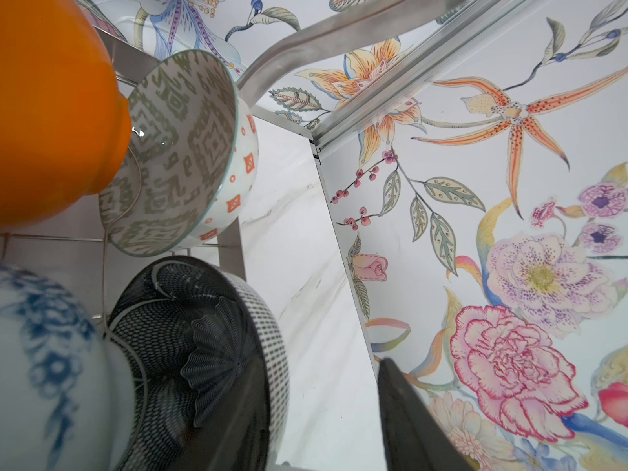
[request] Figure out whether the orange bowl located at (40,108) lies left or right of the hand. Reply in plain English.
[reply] Horizontally, the orange bowl located at (40,108) is offset from the gripper to the left.
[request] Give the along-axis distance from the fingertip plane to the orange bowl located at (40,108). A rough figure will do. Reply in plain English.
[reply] The approach-axis offset between the TCP and the orange bowl located at (40,108) is 3 centimetres.
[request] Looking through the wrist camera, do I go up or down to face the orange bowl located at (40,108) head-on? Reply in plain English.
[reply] In the camera picture, the vertical way to aim at the orange bowl located at (40,108) is up.
